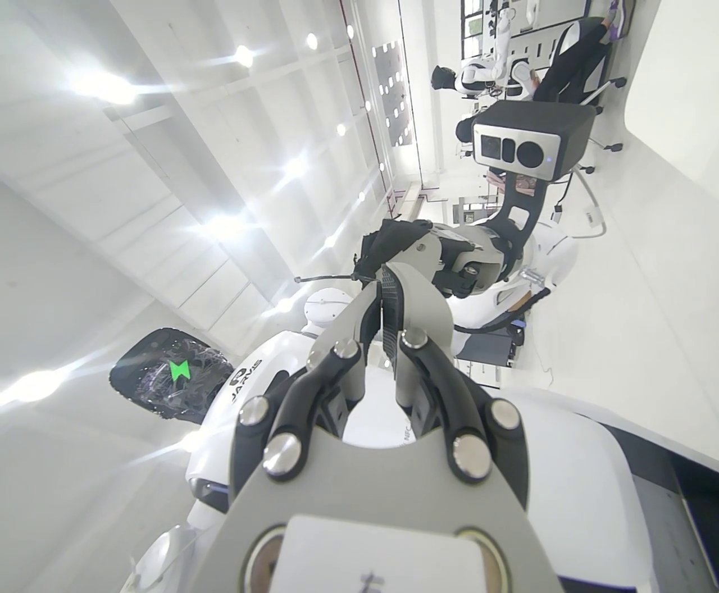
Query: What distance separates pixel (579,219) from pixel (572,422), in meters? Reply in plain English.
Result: Best guess: 2.64 m.
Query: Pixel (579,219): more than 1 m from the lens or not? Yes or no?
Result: yes
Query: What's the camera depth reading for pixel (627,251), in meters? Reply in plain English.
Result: It's roughly 1.58 m from the lens.
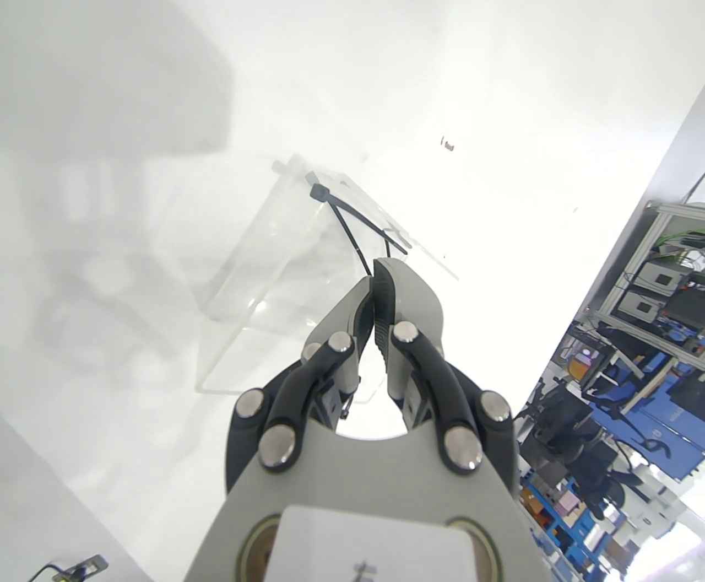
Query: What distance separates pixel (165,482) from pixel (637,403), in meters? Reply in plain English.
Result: Best guess: 3.88 m.
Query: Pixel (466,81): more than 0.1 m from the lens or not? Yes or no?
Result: yes
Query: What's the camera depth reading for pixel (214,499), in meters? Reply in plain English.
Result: It's roughly 0.18 m from the lens.
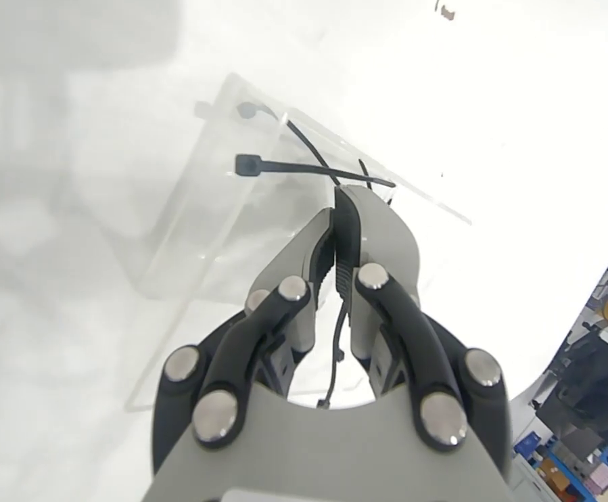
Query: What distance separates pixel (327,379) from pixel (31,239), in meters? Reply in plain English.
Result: Best guess: 0.18 m.
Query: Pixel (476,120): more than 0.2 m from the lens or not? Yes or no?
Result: no
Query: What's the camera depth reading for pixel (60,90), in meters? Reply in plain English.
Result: It's roughly 0.08 m from the lens.
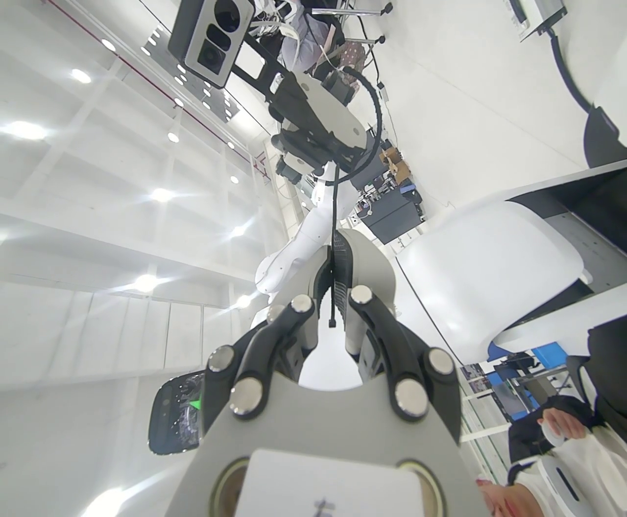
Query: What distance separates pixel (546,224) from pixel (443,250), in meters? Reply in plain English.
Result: Best guess: 0.13 m.
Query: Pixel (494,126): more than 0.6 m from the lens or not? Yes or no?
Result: yes
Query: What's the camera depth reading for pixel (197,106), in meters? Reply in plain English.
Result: It's roughly 6.59 m from the lens.
